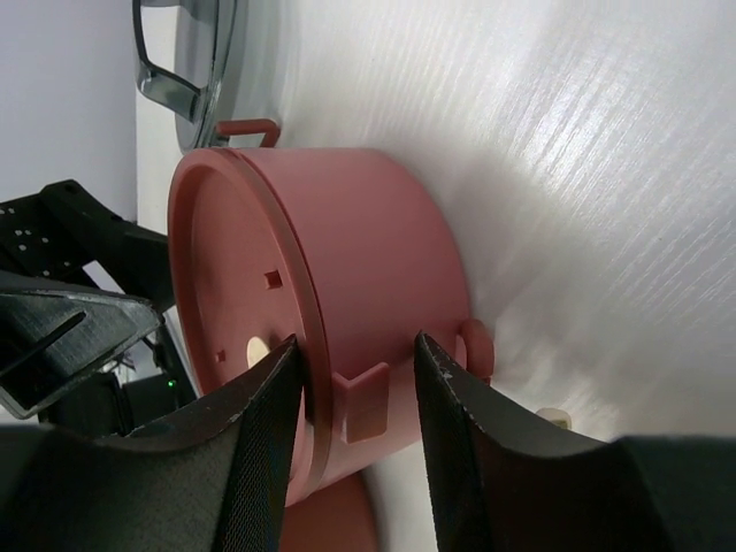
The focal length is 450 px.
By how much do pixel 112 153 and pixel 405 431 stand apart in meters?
0.643

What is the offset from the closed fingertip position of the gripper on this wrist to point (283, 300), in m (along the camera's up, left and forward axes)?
(0.013, 0.025, 0.006)

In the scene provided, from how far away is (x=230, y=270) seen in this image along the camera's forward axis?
19.6 centimetres

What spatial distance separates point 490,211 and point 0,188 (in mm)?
680

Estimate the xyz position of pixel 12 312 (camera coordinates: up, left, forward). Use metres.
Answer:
(-0.014, 0.157, 0.196)

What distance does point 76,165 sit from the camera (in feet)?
2.010

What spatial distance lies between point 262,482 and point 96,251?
238 millimetres

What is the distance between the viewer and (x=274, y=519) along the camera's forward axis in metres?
0.101

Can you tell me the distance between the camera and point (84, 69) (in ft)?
1.775

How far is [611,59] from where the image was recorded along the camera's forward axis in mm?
116

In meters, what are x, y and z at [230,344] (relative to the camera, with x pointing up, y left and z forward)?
(-0.031, 0.066, 0.215)

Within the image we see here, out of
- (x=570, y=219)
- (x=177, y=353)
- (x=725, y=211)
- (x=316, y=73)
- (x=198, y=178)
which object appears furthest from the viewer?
(x=177, y=353)

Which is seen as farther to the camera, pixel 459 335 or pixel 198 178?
pixel 198 178

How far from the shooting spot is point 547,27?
0.419 ft

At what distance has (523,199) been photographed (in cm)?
14.4

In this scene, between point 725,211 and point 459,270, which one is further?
point 459,270

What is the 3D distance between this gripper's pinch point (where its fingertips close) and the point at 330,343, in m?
0.022

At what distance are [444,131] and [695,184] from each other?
0.084 meters

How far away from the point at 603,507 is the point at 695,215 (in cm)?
9.4

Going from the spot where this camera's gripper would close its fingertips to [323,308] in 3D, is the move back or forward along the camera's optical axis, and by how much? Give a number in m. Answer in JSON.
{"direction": "back", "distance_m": 0.021}

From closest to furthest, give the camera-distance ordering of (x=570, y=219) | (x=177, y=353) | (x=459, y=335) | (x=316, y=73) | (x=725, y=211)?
(x=725, y=211) < (x=570, y=219) < (x=459, y=335) < (x=316, y=73) < (x=177, y=353)

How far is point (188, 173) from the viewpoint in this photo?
18.8 centimetres

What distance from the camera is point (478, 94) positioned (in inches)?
5.92

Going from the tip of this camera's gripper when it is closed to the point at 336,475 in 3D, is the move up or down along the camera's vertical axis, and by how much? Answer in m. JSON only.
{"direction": "down", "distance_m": 0.047}

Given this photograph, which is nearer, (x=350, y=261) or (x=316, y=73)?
(x=350, y=261)

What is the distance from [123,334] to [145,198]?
0.442 meters

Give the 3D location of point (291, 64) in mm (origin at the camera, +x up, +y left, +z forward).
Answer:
(116, 41, 243)
